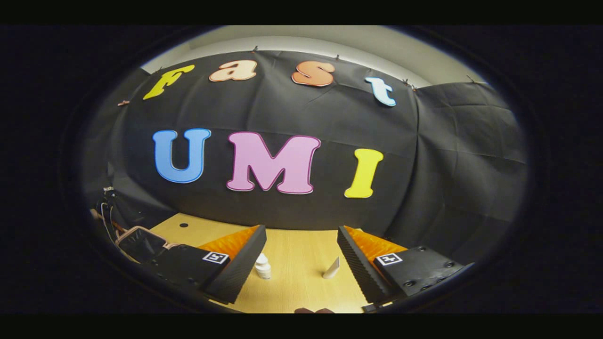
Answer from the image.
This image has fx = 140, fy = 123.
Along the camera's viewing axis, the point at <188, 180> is 20.7 in out.
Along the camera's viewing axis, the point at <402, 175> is 27.9 in out.
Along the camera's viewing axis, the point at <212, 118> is 18.4 in out.
